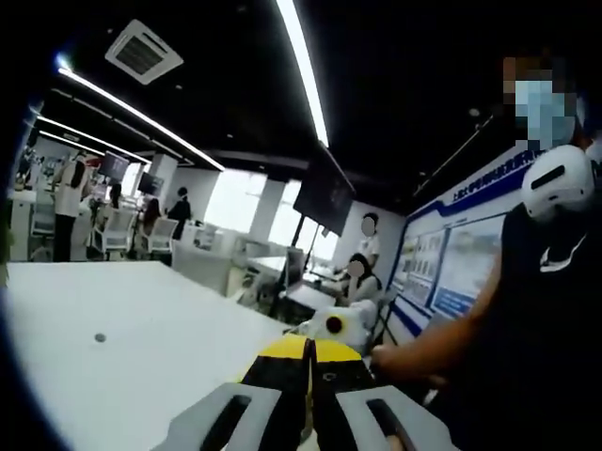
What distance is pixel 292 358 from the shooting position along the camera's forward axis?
7.6cm

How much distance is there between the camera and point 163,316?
0.525 meters

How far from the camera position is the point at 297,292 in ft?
3.534

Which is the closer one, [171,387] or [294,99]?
[171,387]

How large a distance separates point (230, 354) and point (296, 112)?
305.7 cm

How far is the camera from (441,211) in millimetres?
2556

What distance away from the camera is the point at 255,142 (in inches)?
146.84

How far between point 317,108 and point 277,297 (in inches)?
73.90

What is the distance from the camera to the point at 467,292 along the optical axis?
139.0cm

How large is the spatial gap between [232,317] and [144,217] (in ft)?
9.580

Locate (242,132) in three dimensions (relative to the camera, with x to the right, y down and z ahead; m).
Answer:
(-1.382, -2.265, 3.343)

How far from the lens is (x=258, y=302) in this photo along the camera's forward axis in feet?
7.637

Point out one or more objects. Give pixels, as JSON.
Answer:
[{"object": "person", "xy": [536, 310]}, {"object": "white table", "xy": [122, 347]}]

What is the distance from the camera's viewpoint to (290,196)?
198.18 inches

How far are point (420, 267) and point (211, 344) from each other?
300.2 centimetres

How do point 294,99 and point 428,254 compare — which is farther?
point 428,254

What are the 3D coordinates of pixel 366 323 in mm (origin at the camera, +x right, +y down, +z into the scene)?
(69, 98, 229)

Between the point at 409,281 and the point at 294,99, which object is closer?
the point at 294,99
